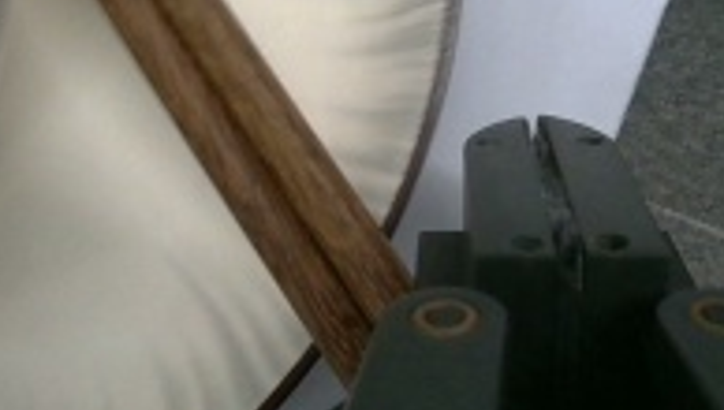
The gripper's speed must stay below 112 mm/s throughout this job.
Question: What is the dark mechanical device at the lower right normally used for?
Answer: It is a gripper, normally used for grasping and moving objects.

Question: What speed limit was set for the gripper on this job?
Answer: 112 mm/s

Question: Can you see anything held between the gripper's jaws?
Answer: No, nothing can be seen held between its jaws.

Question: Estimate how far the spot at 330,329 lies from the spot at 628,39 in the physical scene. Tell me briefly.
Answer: The 3D distance between the spot at 628,39 and the spot at 330,329 comes to 8.0 cm.

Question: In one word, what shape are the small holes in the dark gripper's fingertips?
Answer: Round

